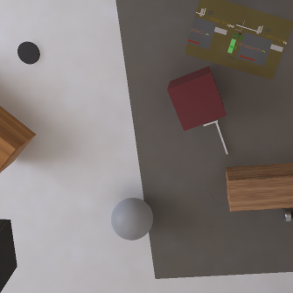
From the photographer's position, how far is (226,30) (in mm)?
325

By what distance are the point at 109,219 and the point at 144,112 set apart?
0.421 feet

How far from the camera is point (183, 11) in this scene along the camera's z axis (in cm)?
32.5

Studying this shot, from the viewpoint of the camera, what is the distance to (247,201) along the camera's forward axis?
0.345m

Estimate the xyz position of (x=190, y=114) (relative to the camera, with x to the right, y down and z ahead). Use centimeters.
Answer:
(3.8, -2.7, 31.7)

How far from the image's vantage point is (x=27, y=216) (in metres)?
0.421

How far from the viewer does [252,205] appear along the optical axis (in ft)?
1.136

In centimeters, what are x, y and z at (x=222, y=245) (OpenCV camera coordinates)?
(8.5, 11.0, 40.4)

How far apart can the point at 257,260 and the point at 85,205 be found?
0.201 meters

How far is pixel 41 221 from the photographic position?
0.421m

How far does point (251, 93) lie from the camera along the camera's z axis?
1.123 ft

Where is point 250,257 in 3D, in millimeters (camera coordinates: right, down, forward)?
(117, 124, 406)

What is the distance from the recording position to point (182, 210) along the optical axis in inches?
15.54

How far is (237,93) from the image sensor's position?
0.344m
